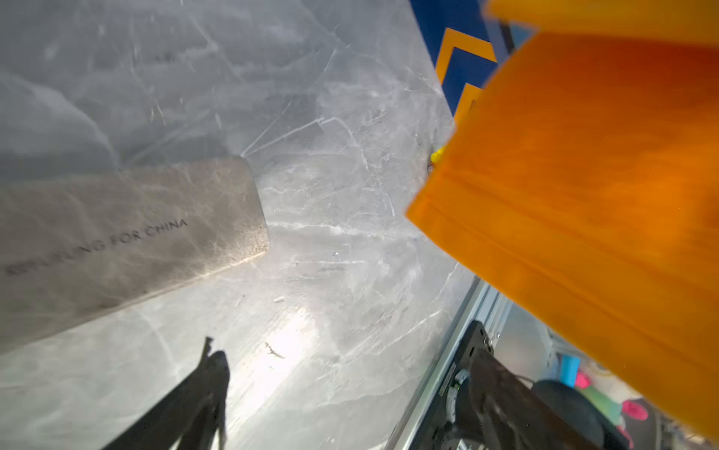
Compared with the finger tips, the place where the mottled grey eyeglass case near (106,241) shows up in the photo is higher.
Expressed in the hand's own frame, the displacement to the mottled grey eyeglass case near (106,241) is 0.12 m left, 0.02 m up and 0.04 m forward.
